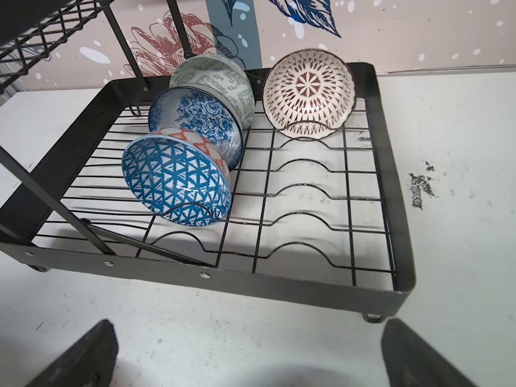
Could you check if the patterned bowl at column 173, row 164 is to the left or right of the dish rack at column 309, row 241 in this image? left
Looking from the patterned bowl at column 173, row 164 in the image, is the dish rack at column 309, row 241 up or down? down
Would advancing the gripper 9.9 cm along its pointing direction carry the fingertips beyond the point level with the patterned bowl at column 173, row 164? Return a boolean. false
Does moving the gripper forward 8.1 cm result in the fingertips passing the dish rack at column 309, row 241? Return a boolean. false
